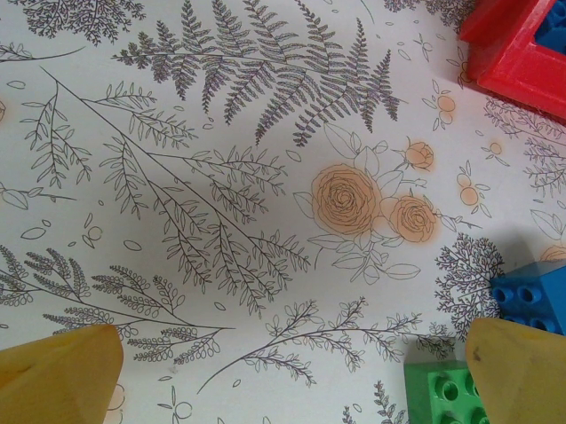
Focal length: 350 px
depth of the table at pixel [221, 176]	17.2 cm
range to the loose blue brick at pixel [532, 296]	16.7 cm
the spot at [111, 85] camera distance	17.0 cm
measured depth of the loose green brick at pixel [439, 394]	14.9 cm
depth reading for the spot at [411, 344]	17.4 cm
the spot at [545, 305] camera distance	16.5 cm
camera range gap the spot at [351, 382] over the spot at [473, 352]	7.2 cm
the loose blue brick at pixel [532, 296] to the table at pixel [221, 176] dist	16.4 cm
